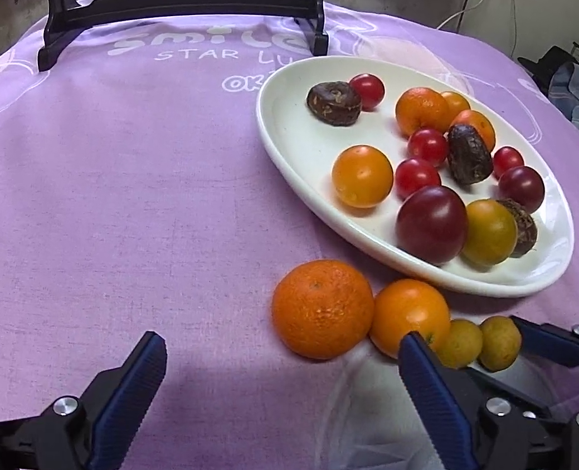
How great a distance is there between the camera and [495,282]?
176mm

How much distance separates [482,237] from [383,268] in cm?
5.9

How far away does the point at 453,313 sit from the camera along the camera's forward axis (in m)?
0.171

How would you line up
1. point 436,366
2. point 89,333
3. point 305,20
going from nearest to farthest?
1. point 436,366
2. point 89,333
3. point 305,20

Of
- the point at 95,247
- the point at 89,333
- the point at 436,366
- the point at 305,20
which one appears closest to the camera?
the point at 436,366

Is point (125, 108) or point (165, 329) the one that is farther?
point (125, 108)

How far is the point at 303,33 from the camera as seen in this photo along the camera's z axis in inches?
15.66

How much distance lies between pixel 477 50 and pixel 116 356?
663 millimetres

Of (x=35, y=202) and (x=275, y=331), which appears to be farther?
(x=35, y=202)

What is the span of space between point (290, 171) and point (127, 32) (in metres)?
0.375

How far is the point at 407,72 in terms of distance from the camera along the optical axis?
30.2cm

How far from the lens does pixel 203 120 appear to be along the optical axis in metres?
0.247

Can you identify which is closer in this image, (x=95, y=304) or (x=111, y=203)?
(x=95, y=304)

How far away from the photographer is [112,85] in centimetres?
26.3

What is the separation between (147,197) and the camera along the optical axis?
0.193m

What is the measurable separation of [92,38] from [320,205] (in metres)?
0.434

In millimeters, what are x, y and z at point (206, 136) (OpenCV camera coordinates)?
(-59, -71, 235)

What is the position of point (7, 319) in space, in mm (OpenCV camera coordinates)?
(-146, 43, 129)

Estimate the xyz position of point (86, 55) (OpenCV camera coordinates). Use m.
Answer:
(-0.241, -0.219, 0.317)

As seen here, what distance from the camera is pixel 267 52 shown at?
331 mm

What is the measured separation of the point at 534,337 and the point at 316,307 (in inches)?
5.03

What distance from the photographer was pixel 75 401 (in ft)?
0.219

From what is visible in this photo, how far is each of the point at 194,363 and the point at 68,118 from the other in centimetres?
22.7
